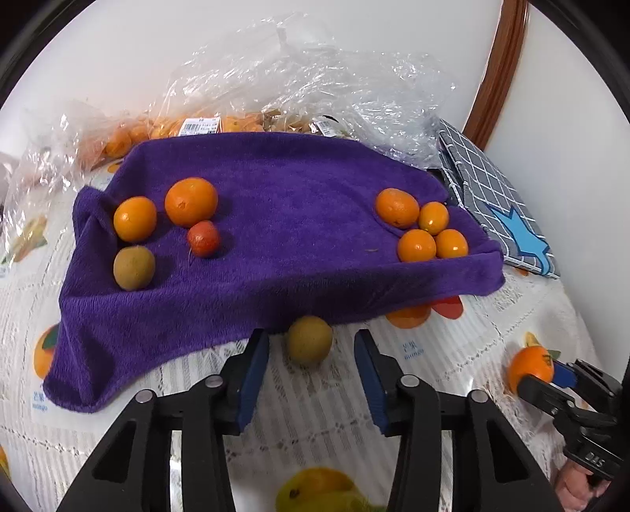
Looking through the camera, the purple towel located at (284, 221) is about 18.9 cm away.
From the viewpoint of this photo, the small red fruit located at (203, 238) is 13.7 cm away.
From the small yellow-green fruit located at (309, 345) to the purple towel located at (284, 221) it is 11.0 cm.
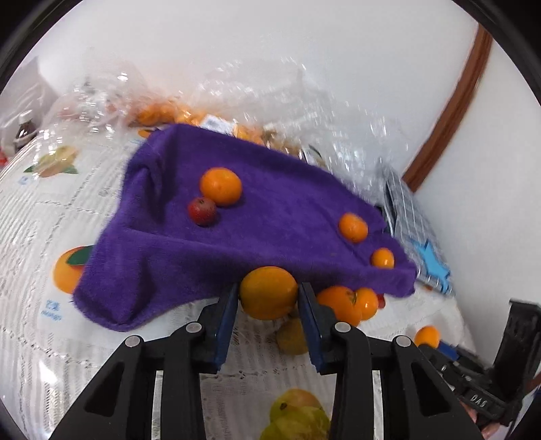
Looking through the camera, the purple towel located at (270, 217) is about 22.8 cm away.
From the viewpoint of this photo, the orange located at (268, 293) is 11.1 cm away.
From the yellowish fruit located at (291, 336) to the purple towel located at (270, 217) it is 13.6 cm.
